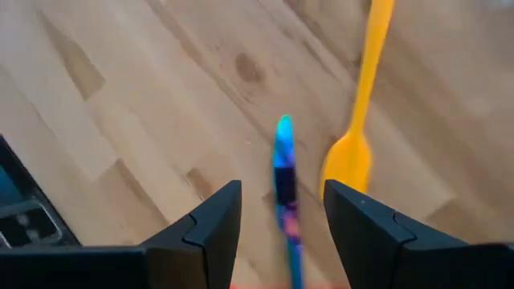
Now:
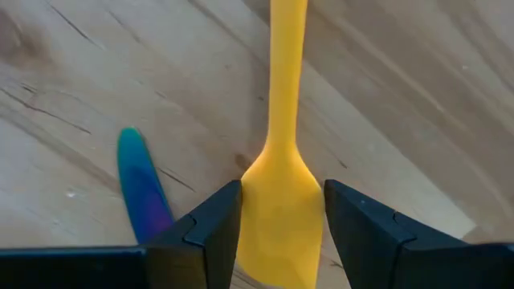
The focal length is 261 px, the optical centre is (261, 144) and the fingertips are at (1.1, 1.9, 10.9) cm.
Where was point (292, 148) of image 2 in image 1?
[361, 136]
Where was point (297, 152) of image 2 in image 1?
[363, 138]
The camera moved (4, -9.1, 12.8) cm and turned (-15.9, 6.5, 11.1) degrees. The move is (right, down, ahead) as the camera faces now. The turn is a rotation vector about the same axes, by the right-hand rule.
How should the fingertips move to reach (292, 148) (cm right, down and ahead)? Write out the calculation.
In image 1: (361, 136)
Lens distortion: small
Without the rotation = (361, 136) rotated by (15.9, -6.5, -11.1) degrees = (322, 46)
Disparity in y = 46 - 148 = -102 px
Pixels from centre = 46 - 144 = -98 px
Depth = (focal length × move down - pixels from centre × move ahead) / disparity = (261 × (-9.1) - (-98) × 12.8) / (-102) = (-2375.1 - (-1254.4)) / (-102) = -1120.7 / (-102) = 11.0 cm
Right of the camera = (x - centre x) × depth / focal length = (292 - 261) × 11.0 / 261 = 1.3 cm
Down from the camera = (y - centre y) × depth / focal length = (148 - 144) × 11.0 / 261 = 0.2 cm
From the fingertips = (right, down, depth) - fingertips = (1.3, 0.2, 11.0) - (1.1, 1.9, 10.9) = (0.2, -1.7, 0.1) cm
Would the fingertips close on that exact spot? maybe
